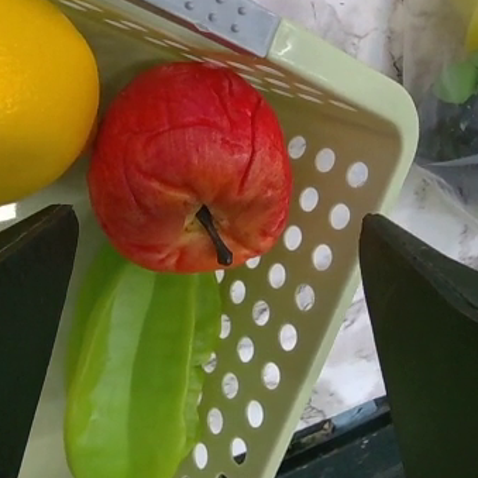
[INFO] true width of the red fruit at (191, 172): 5.9 centimeters.
